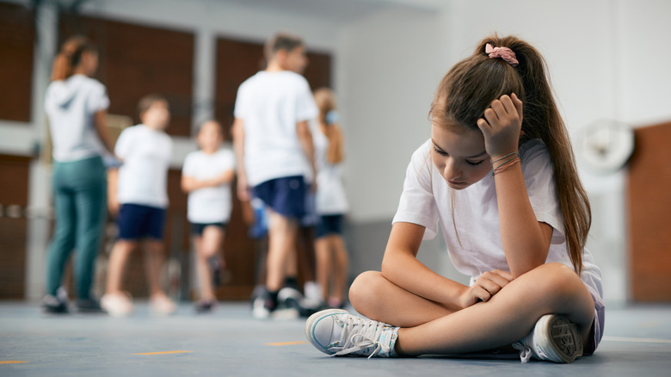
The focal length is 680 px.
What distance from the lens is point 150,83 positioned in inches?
328

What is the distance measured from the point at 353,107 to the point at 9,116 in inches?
172

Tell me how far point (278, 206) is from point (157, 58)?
231 inches

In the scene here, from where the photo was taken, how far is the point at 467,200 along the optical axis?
1302 millimetres

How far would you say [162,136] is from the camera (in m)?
3.98

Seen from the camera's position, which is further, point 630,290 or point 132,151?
point 630,290

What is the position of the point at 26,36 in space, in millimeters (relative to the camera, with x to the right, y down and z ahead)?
(-3449, -1693, 7598)

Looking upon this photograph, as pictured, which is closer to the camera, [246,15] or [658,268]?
[658,268]

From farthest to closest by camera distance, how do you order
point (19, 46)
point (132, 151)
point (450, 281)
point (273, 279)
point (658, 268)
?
point (19, 46) > point (658, 268) > point (132, 151) > point (273, 279) > point (450, 281)

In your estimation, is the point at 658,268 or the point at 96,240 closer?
the point at 96,240

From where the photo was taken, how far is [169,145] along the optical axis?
4035mm

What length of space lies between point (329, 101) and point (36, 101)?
4.72m

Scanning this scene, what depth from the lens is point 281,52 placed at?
10.8ft

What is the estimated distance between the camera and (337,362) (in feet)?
3.86

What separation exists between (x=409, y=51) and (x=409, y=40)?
0.13 m

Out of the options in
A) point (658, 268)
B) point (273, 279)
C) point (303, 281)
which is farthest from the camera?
point (303, 281)

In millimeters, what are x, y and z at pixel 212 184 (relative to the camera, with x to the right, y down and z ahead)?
(-737, -23, 4098)

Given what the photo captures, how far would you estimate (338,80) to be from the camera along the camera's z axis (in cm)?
973

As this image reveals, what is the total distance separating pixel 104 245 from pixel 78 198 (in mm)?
4159

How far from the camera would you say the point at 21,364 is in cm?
116

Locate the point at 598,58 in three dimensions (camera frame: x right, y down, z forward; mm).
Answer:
(2418, -1191, 6270)

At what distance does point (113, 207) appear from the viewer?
14.2ft

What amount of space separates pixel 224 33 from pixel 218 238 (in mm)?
5307
